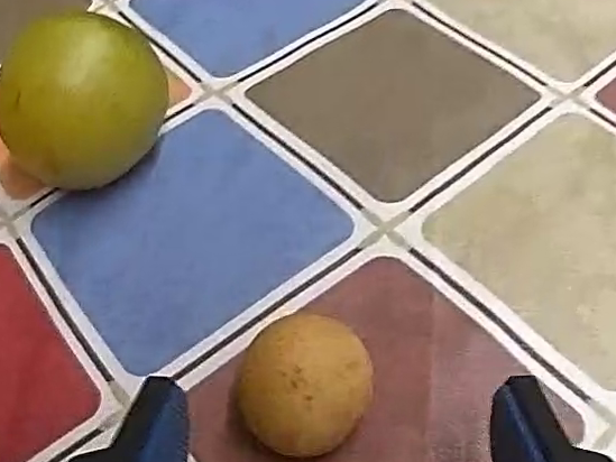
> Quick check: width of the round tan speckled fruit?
About 3 centimetres.
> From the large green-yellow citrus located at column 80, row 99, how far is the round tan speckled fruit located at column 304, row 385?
About 9 centimetres.
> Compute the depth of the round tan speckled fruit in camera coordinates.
About 13 centimetres.
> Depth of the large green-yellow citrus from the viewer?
About 16 centimetres.
